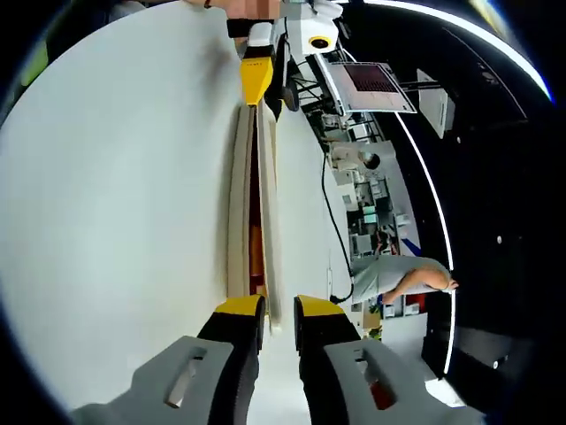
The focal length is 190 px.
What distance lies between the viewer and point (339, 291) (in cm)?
58.7

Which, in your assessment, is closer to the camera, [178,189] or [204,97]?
[178,189]

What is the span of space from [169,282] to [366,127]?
627.6 centimetres

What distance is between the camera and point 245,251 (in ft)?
0.47

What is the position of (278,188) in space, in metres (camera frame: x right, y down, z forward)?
(-0.004, -0.034, 0.263)

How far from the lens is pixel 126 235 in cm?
7.6

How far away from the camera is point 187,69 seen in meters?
0.12

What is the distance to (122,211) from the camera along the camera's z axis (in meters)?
0.07

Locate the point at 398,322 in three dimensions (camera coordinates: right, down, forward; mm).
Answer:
(2898, 2725, 3320)

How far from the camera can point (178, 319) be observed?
0.304ft

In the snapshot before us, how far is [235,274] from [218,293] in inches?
0.85

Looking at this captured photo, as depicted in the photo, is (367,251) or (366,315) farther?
(367,251)

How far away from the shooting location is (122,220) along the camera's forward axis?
74mm

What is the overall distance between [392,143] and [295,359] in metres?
5.86

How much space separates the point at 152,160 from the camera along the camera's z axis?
96 mm

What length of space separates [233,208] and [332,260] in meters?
0.44

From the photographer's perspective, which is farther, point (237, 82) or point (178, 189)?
point (237, 82)

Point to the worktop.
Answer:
(115,177)
